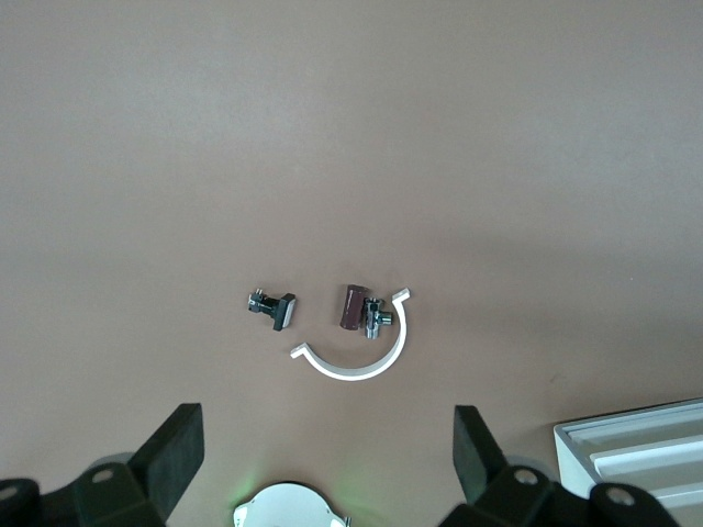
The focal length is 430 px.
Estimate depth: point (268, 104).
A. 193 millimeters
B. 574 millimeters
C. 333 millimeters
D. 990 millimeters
B. 574 millimeters
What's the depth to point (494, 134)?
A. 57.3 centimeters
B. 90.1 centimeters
A. 57.3 centimeters
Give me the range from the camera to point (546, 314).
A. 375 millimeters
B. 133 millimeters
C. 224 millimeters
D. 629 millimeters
D. 629 millimeters
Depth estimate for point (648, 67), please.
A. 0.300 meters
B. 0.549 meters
B. 0.549 meters
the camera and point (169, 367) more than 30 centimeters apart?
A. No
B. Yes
B. Yes
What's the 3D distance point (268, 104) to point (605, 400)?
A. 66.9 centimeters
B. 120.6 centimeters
A. 66.9 centimeters
